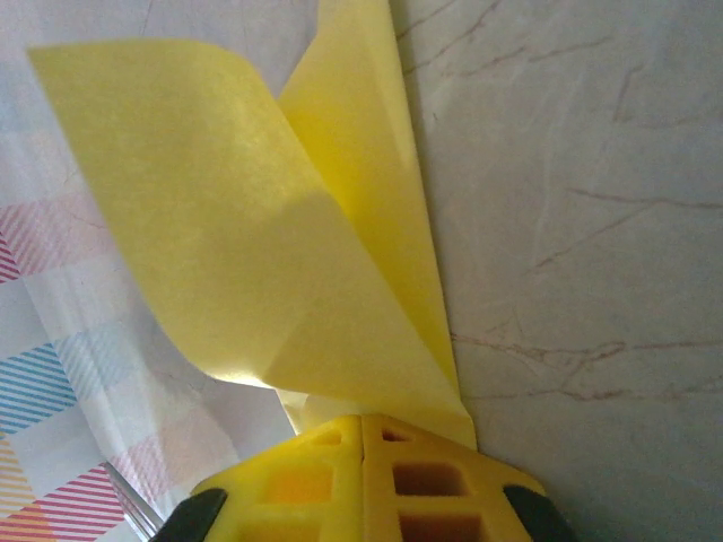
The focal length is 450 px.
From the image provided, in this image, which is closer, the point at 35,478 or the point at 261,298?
the point at 261,298

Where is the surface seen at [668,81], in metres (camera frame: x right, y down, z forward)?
(0.028, -0.017, 0.039)

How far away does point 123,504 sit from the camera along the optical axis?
1.756ft

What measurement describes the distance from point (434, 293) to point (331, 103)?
3.3 centimetres

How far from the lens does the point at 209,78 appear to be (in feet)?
0.23

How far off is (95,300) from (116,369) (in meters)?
0.05

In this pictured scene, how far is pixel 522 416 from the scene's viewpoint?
0.208 ft

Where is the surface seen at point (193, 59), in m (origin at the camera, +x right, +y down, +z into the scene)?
(-0.026, -0.034, 0.069)

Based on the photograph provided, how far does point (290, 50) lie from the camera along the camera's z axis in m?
0.07

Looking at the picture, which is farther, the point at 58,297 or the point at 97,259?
the point at 58,297

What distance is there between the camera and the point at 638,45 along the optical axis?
0.04 metres

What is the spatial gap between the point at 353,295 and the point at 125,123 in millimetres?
46

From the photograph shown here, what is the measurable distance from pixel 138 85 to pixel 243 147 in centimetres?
1.9

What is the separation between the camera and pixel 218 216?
3.00 inches

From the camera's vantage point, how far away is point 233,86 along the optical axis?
7.0 cm

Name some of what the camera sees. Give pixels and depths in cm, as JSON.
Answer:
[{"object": "yellow sheet", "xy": [249, 248], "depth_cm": 7.7}, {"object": "table", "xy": [565, 169], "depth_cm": 4.8}]

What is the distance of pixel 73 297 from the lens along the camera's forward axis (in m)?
0.29

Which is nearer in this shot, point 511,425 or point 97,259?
point 511,425
